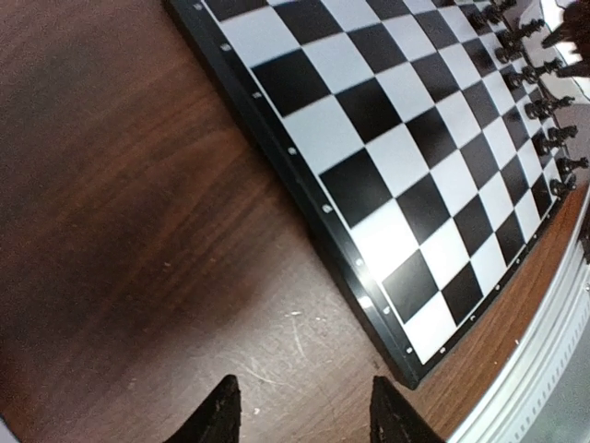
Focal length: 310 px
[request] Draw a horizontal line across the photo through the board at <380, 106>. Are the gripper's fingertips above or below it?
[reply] below
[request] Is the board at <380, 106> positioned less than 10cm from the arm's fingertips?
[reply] no
